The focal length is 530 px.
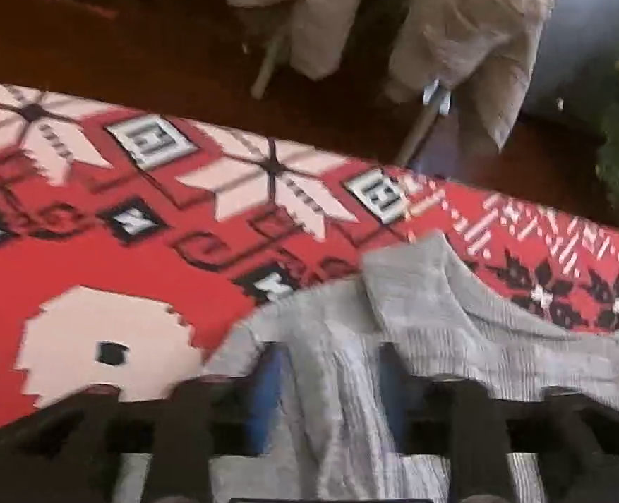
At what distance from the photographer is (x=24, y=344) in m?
0.175

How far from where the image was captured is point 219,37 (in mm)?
1242

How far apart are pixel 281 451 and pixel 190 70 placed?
1096mm

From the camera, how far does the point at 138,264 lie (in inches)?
8.46

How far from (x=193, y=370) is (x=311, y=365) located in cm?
4.6

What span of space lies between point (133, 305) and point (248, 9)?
0.934m

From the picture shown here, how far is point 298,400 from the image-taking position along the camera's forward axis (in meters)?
0.193

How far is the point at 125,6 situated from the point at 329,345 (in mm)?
1283

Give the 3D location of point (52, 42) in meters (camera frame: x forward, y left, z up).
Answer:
(1.040, 0.598, 0.474)

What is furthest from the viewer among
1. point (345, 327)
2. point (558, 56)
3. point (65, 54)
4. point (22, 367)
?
point (558, 56)

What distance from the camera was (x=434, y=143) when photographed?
1264 mm

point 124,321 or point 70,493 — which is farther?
point 124,321

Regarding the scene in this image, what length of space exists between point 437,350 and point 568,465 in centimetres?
16.0

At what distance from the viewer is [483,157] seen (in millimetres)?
1322

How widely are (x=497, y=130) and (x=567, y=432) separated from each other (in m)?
1.031

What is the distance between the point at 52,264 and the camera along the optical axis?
0.651ft

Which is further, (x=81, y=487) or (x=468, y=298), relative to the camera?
(x=468, y=298)

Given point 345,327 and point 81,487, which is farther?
point 345,327

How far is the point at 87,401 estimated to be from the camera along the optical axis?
3.51 inches

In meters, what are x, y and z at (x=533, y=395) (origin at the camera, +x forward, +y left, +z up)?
(0.233, -0.109, -0.071)

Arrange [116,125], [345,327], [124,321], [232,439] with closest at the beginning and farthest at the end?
[232,439] < [124,321] < [345,327] < [116,125]

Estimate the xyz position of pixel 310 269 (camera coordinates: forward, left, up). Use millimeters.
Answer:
(249, -1, -8)

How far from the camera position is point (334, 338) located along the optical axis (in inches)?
8.44
